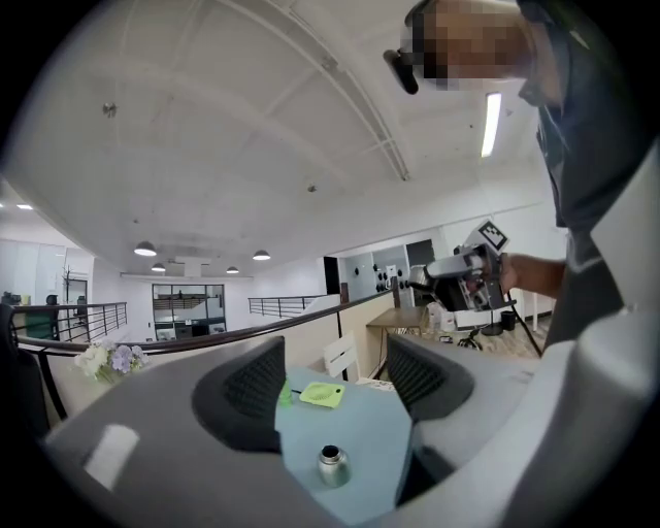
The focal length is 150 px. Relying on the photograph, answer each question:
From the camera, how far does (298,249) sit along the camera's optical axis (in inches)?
200.05

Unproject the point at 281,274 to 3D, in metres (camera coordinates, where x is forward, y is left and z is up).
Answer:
(5.738, 1.875, -0.463)

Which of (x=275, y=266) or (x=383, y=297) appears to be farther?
(x=275, y=266)

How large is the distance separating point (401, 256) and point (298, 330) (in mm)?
4757

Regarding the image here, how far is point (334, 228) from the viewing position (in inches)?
169.06

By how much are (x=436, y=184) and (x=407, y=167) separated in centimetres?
75.1

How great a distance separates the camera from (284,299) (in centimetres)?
550.4

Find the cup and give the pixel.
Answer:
[330, 465]

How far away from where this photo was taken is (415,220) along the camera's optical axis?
3079mm

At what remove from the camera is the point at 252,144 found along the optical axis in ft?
6.97

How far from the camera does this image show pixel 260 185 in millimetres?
3154

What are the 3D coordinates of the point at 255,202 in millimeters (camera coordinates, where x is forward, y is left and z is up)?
(3707, 1975, 1587)

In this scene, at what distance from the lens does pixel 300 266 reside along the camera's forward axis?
5.46m

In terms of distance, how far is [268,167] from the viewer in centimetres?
272.4

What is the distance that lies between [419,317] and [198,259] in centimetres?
717.8

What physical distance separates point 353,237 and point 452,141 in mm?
3054

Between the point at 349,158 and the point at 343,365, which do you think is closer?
the point at 343,365

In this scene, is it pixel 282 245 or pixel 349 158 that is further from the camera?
pixel 282 245
